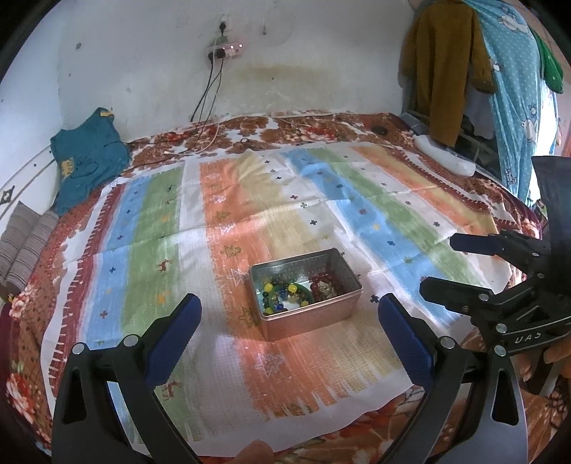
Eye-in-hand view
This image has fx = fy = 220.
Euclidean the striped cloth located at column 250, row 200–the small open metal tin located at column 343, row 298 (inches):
14.5
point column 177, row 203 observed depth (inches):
20.6
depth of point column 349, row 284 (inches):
12.1
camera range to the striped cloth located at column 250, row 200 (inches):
21.5
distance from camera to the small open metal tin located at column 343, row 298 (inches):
10.6
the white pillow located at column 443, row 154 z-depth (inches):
34.0
